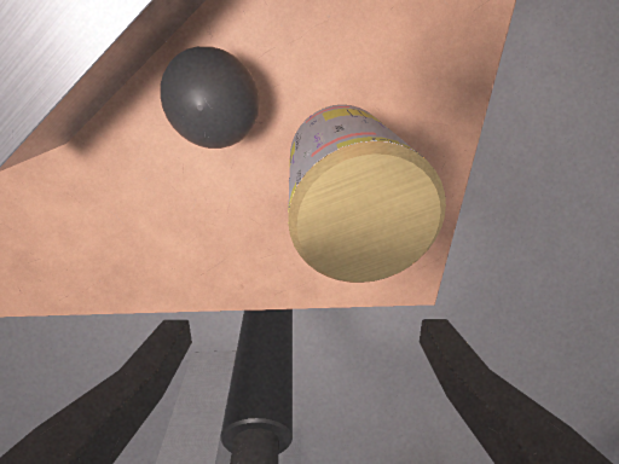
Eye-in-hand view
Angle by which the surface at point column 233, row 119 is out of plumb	51°
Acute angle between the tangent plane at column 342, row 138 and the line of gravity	0°
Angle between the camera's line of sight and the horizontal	60°
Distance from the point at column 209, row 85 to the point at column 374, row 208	0.106 m
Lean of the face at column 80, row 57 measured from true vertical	90°
